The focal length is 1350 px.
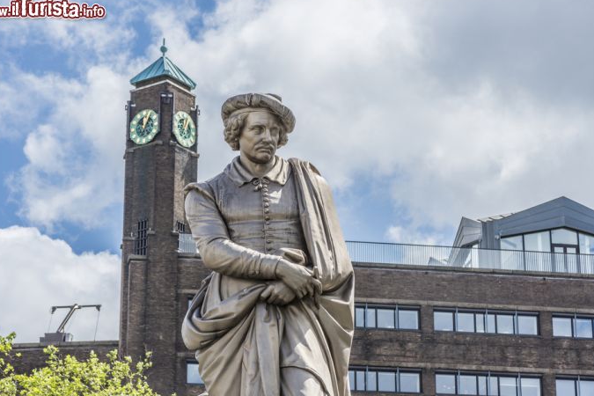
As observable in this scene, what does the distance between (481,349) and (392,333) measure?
4.52 m

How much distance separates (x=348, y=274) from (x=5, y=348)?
34.8m

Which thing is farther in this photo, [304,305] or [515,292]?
[515,292]

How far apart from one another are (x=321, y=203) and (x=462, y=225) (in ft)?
227

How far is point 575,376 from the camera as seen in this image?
67750 mm

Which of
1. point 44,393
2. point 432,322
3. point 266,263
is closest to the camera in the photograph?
point 266,263

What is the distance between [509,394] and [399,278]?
25.9 feet

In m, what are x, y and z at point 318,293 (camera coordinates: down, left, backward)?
(0.63, -0.14, -8.99)

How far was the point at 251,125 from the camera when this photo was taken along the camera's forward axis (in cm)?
936

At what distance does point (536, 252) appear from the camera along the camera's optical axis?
70497 millimetres

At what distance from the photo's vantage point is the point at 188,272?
6791 centimetres

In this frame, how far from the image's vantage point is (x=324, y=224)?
30.5ft

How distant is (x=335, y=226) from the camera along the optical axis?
30.9 feet

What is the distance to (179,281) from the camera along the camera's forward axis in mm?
67844

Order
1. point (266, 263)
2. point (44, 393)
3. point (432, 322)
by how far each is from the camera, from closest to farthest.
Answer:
1. point (266, 263)
2. point (44, 393)
3. point (432, 322)

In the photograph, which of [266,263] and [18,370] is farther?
[18,370]

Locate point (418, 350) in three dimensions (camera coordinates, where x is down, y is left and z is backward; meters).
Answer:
(7.52, -5.98, -66.78)

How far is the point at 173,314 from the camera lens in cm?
6722

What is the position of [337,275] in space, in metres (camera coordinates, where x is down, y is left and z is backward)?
(0.52, -0.27, -9.17)

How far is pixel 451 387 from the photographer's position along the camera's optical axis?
220 ft

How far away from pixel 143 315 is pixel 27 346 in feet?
21.2

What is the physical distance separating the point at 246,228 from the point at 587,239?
65.0m
